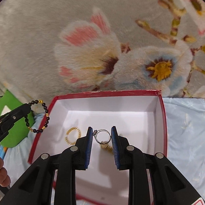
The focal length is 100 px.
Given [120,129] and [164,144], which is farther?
[120,129]

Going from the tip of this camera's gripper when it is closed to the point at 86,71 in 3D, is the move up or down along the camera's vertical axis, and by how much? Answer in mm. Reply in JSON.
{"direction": "up", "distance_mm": 117}

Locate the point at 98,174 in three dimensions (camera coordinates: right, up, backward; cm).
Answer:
(-1.0, -18.0, -19.9)

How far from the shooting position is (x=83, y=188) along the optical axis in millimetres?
180

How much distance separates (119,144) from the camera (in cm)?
8.5

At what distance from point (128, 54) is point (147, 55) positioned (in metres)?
0.040

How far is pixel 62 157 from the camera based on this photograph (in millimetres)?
63

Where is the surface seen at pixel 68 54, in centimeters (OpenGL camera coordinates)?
(-7.5, 10.9, -19.0)

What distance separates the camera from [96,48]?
0.578 ft

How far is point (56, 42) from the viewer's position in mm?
166

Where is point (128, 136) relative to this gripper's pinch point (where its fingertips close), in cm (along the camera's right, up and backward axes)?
(6.8, -4.8, -11.2)

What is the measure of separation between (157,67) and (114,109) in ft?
0.556

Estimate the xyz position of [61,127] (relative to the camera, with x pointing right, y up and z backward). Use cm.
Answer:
(-15.2, -9.3, -33.1)

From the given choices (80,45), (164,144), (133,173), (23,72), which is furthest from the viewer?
(23,72)

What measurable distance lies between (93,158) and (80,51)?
26.1 centimetres

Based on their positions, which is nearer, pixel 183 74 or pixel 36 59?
pixel 183 74

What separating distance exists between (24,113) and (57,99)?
0.645 ft

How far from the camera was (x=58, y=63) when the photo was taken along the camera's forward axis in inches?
8.44

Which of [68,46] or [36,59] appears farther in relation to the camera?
[36,59]

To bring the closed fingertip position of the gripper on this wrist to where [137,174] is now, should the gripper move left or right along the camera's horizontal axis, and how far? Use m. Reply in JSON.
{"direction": "right", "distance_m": 0.022}

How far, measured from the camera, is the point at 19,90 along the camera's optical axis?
1.018ft

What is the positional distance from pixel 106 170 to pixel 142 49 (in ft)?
0.932

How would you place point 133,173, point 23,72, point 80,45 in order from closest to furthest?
point 133,173 < point 80,45 < point 23,72

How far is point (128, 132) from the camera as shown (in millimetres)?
247

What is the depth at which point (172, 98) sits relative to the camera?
248 millimetres

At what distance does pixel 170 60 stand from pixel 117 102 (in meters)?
0.175

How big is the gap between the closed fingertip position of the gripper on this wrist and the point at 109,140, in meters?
0.134
